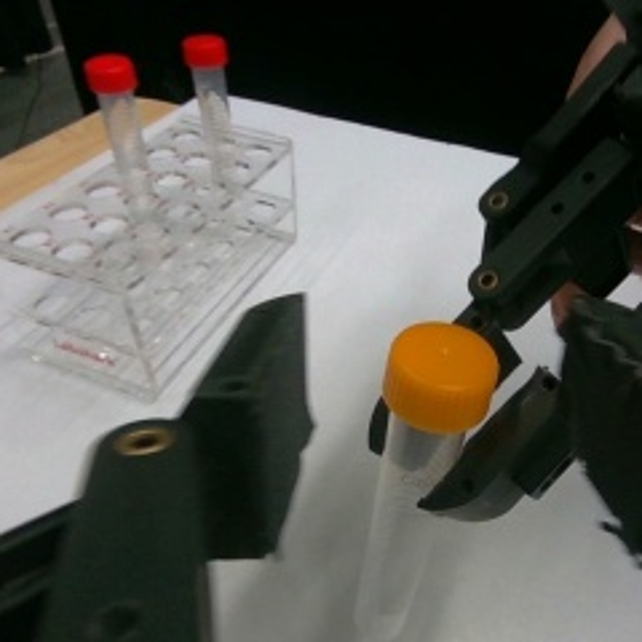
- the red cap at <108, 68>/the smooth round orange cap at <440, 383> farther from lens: The red cap.
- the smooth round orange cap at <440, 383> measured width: 2 cm.
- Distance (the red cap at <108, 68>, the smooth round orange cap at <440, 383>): 25 cm.
